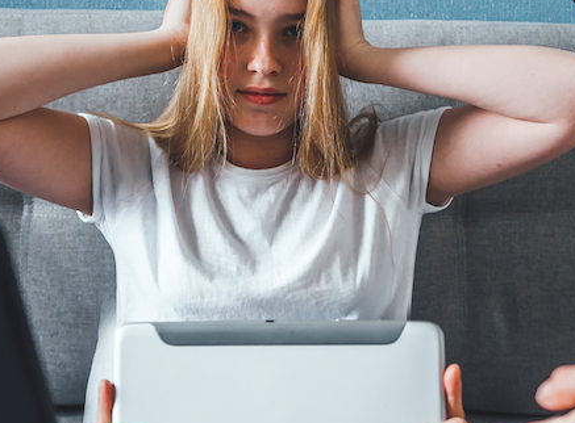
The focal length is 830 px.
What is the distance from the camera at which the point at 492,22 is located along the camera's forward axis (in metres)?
1.45

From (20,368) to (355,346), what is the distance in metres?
0.44

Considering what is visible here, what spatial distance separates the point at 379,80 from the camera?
125 cm

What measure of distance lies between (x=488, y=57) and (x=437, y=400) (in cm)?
59

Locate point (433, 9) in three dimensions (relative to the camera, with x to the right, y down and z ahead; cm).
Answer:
(29, -40, 165)

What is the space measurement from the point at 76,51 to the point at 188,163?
8.7 inches

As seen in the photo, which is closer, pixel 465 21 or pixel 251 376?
pixel 251 376

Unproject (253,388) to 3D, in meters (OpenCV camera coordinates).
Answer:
(-0.03, 0.17, 0.78)

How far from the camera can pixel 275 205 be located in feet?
4.09

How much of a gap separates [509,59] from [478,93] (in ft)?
0.21

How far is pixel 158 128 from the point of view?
128cm

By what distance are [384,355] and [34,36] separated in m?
0.79

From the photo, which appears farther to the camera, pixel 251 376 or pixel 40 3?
pixel 40 3

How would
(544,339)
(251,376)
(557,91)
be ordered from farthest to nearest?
(544,339) → (557,91) → (251,376)

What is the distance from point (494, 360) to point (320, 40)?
0.62 m

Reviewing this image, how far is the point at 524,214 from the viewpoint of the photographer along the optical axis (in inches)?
55.9

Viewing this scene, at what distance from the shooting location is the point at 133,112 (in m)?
1.38

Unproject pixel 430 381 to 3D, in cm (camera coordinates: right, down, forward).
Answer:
(14, 17, 80)

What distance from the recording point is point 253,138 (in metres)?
1.31

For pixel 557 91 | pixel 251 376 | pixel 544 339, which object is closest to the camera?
pixel 251 376

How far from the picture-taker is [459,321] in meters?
1.39

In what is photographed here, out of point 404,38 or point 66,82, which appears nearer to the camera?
point 66,82

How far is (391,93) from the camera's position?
1428 mm
